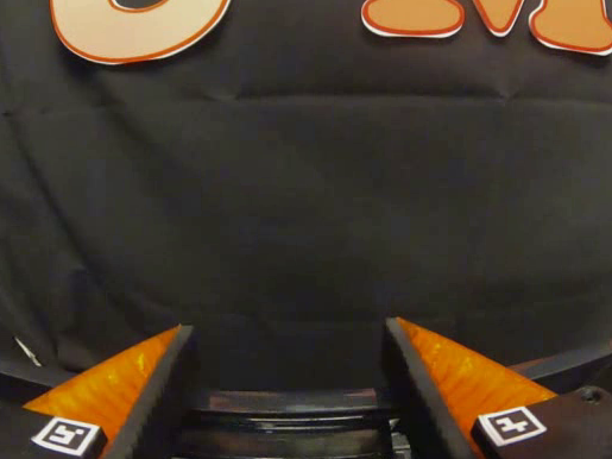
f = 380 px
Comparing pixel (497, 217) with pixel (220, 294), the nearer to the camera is pixel (497, 217).
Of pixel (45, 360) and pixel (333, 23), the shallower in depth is pixel (333, 23).
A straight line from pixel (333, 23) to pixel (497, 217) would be 368 mm long.
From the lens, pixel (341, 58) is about 396 mm away.
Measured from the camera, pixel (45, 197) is 534 mm away.
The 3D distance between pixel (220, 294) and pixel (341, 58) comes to 435 mm.
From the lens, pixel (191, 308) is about 621 mm away.
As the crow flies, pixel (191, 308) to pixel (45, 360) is 425 mm.
